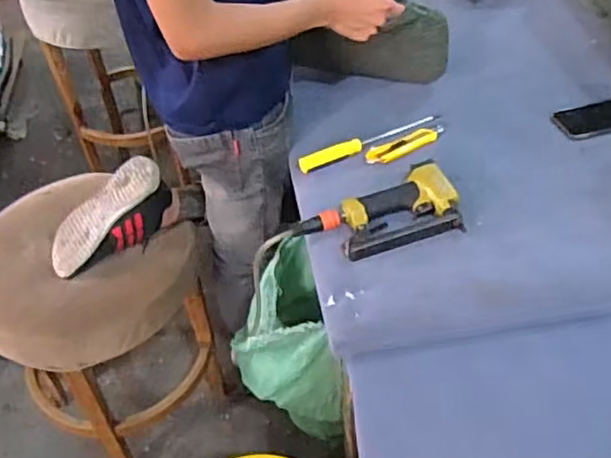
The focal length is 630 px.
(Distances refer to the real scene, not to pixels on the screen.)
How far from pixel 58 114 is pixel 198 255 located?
5.066 ft

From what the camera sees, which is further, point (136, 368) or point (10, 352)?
point (136, 368)

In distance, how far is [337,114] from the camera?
3.864ft

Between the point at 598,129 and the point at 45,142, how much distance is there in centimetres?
206.6

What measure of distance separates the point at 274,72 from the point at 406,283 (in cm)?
39.8

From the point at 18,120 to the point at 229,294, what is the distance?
155.4 cm

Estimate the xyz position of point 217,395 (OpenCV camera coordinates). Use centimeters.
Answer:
(-23.5, 44.2, 168.3)

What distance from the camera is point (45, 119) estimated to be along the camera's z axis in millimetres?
2510

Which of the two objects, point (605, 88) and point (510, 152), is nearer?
point (510, 152)

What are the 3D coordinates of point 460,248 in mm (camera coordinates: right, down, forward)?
(230, 29, 942)

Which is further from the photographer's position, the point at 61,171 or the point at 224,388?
the point at 61,171

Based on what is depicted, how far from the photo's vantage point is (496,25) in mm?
1369

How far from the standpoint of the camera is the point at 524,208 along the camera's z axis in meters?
0.99

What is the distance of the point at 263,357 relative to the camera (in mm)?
1162

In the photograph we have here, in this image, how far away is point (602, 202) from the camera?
3.229 feet

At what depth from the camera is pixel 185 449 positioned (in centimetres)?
164.0

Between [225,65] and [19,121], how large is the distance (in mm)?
1866

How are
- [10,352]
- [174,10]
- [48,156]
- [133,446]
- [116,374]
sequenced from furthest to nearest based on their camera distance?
1. [48,156]
2. [116,374]
3. [133,446]
4. [10,352]
5. [174,10]

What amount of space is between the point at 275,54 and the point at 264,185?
229 millimetres

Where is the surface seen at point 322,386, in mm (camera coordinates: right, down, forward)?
(31, 284, 1138)

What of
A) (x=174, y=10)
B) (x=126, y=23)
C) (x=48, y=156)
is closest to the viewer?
(x=174, y=10)

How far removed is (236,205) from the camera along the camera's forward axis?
1156 mm

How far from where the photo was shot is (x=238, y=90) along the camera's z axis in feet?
3.30
